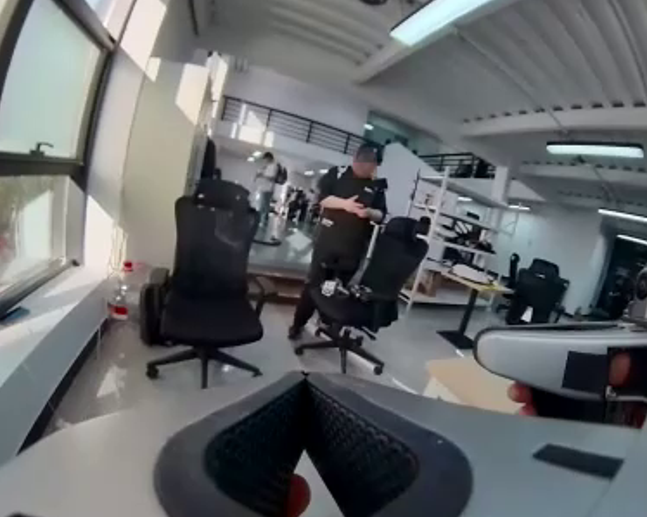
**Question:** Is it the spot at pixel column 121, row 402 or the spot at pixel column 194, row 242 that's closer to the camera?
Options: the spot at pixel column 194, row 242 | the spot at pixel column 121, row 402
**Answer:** the spot at pixel column 121, row 402

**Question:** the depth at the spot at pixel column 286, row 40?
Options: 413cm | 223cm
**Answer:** 223cm

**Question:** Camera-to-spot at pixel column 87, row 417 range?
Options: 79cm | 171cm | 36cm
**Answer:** 79cm

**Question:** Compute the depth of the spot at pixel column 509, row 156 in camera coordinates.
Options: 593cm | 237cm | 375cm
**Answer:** 375cm

